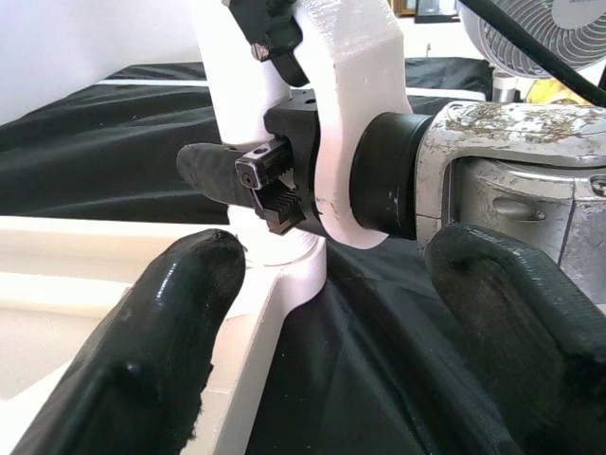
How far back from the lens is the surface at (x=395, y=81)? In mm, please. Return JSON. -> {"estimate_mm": 130}
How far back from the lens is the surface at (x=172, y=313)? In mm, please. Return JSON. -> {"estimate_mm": 64}
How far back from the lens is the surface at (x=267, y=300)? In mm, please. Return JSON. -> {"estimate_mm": 235}
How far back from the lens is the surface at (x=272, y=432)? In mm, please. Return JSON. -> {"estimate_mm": 208}
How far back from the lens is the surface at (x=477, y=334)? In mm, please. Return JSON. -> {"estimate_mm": 80}
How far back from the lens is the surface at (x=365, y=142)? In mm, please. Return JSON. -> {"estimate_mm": 126}
